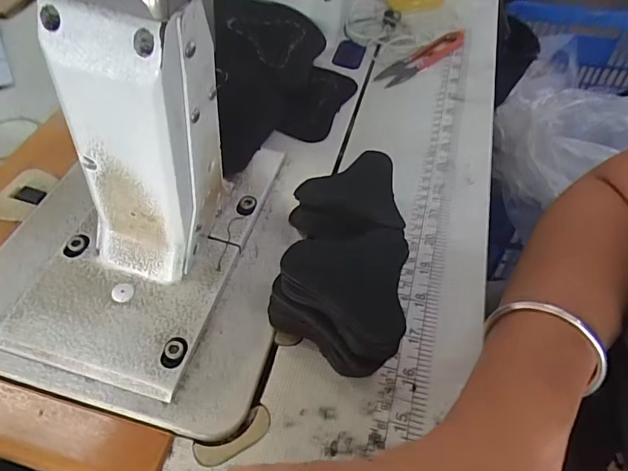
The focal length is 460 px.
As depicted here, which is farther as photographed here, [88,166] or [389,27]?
[389,27]

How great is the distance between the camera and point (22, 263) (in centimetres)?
27.4

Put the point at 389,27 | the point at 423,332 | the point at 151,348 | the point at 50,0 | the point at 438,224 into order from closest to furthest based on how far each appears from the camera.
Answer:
the point at 50,0
the point at 151,348
the point at 423,332
the point at 438,224
the point at 389,27

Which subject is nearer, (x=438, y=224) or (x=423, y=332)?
(x=423, y=332)

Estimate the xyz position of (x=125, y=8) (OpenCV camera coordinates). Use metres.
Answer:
(-0.069, -0.083, 0.168)

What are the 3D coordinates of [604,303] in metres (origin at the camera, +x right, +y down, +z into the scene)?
(0.165, 0.039, 0.261)

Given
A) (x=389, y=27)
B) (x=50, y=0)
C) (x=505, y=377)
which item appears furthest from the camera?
(x=389, y=27)

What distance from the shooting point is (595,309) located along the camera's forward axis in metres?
0.264

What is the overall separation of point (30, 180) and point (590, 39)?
4.062 feet

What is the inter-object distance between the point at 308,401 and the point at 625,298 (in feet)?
0.616

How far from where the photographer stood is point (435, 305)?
0.285 m

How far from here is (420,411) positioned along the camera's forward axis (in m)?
0.242

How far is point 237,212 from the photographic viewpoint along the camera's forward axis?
0.309 meters

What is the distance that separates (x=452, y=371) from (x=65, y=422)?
205 millimetres

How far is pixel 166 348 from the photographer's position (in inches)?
9.68

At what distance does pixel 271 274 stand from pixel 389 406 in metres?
0.107

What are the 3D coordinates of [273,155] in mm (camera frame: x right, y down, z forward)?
(-31, -62, 357)

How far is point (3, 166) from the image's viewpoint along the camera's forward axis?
1.042 ft

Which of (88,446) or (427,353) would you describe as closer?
(88,446)

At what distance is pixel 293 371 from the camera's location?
257 millimetres

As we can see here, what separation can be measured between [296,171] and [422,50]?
0.245 meters

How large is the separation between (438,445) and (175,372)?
13.6 centimetres

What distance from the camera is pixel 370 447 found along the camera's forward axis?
0.231m
